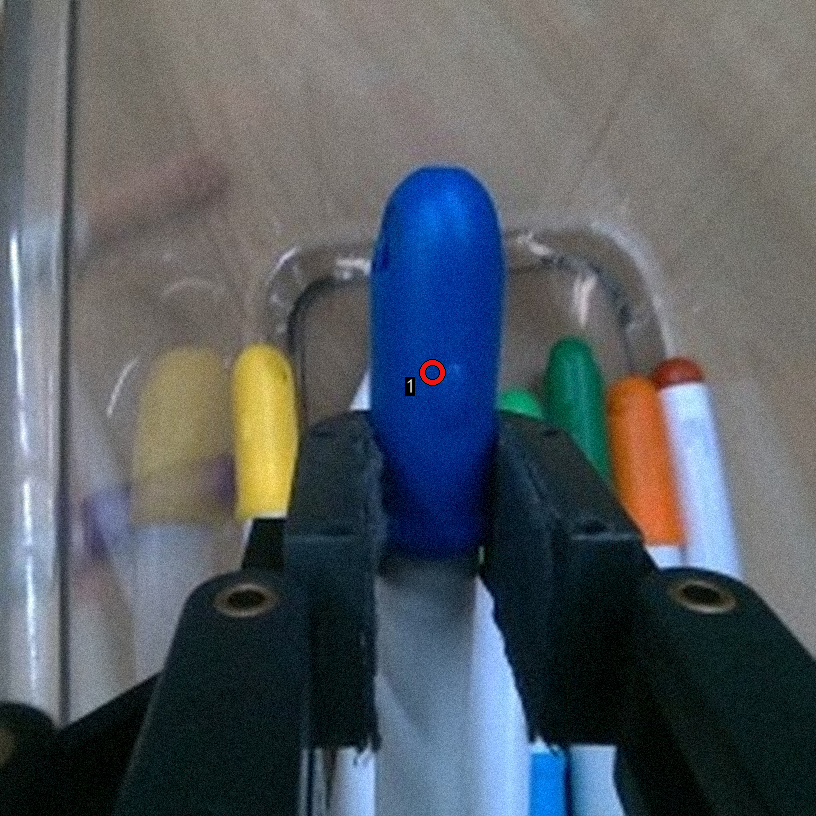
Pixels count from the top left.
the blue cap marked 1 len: 5 centimeters
